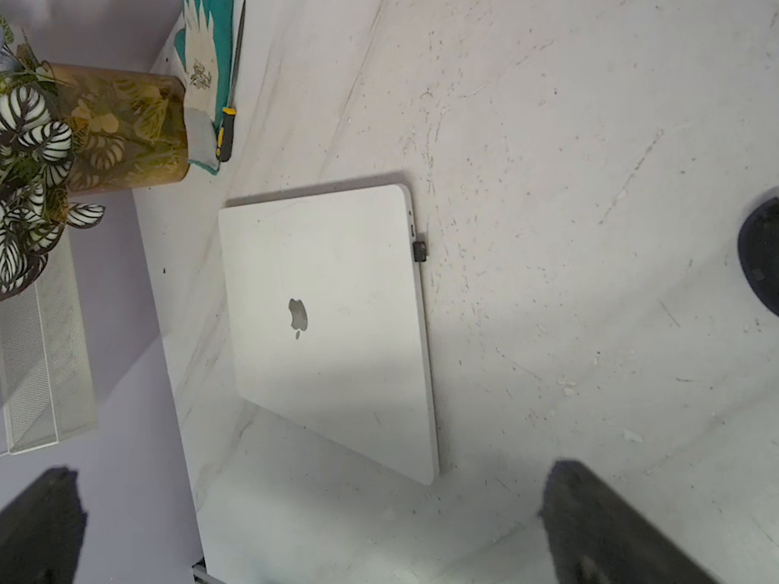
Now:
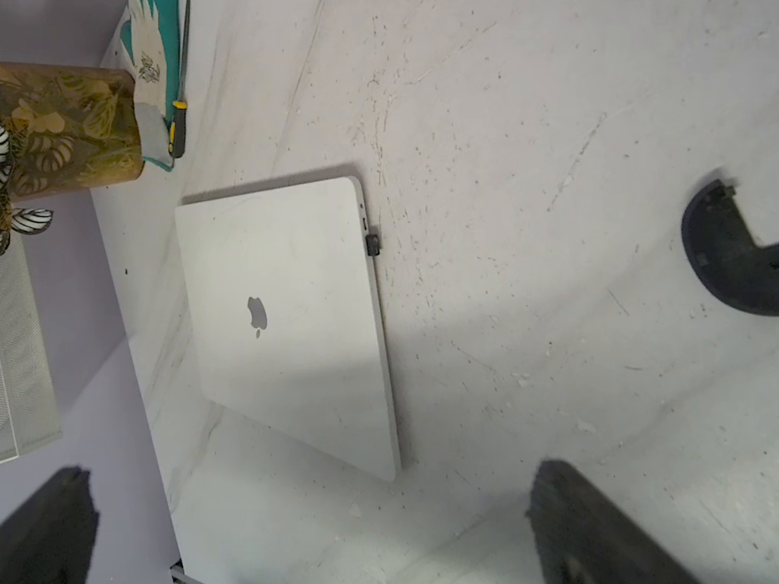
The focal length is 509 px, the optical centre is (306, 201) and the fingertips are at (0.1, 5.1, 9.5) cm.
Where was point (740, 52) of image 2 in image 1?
out of view
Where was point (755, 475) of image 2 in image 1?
out of view
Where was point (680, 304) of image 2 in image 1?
[733, 318]
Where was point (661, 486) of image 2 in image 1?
[709, 498]
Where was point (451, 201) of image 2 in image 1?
[501, 211]
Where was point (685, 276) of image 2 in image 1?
[740, 291]
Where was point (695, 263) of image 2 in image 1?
[750, 278]
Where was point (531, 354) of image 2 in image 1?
[578, 363]
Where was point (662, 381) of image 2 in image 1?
[712, 393]
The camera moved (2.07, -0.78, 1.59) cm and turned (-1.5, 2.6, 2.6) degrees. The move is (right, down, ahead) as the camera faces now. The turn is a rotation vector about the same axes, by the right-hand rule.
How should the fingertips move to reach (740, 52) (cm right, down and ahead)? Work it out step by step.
In image 1: out of view, so can't triangulate
Depth by eye ≈ 20.5 cm
Right of the camera ≈ 17.5 cm
Down from the camera ≈ -5.6 cm
Offset = (right, down, depth) − fingertips = (17.5, -5.6, 20.5) − (0.1, 5.1, 9.5) = (17.4, -10.7, 11.0) cm
Between the fingers? no
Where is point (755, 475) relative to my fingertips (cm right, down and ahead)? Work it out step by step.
In image 1: out of view, so can't triangulate
Depth by eye ≈ 21.8 cm
Right of the camera ≈ 19.3 cm
Down from the camera ≈ 11.0 cm
Offset = (right, down, depth) − fingertips = (19.3, 11.0, 21.8) − (0.1, 5.1, 9.5) = (19.2, 5.9, 12.3) cm
Between the fingers? no
